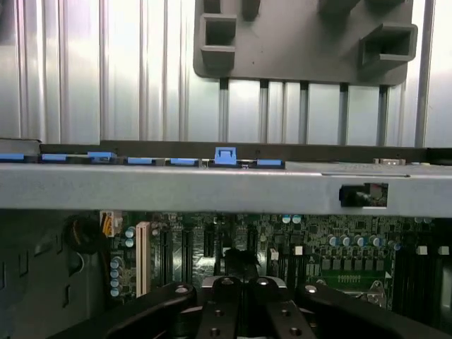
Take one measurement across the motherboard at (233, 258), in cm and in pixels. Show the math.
Physical span: about 27.3 cm
Endpoints: (110, 255), (395, 263)
Span in pixels = sqrt((395 - 110)^2 + (263 - 255)^2) = 285 px
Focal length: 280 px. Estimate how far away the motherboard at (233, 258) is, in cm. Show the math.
Depth = focal length * physical span / span in pixels = 280 * 27.3 / 285 = 26.8 cm
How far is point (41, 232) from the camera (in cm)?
17.7
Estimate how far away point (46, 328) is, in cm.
18.5
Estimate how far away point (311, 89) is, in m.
0.274
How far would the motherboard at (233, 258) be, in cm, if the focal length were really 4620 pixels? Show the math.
Depth = focal length * physical span / span in pixels = 4620 * 27.3 / 285 = 442.5 cm
